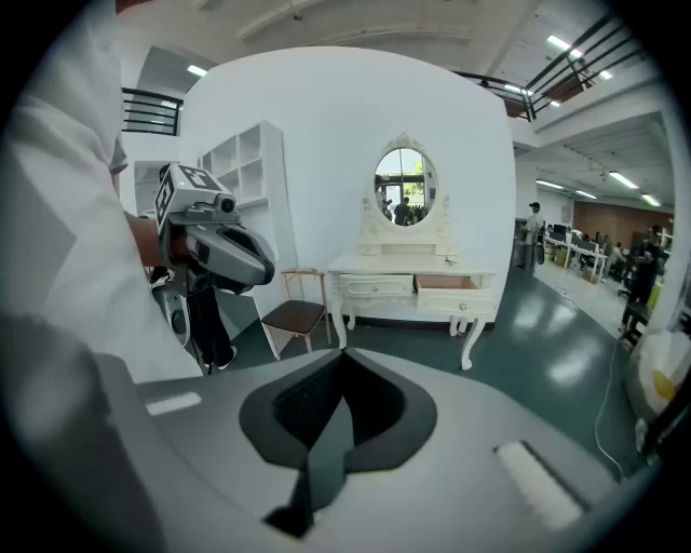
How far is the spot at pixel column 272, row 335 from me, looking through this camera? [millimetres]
Its depth is about 1213 mm.
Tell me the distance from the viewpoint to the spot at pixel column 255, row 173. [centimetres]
Roughly 112.4 cm.
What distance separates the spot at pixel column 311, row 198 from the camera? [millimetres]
The depth is 1291 mm.
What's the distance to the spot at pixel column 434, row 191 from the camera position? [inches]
It's roughly 40.0 in from the lens.
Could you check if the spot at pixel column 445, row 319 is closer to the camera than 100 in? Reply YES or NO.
YES.
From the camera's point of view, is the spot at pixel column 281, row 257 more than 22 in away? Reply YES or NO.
YES.
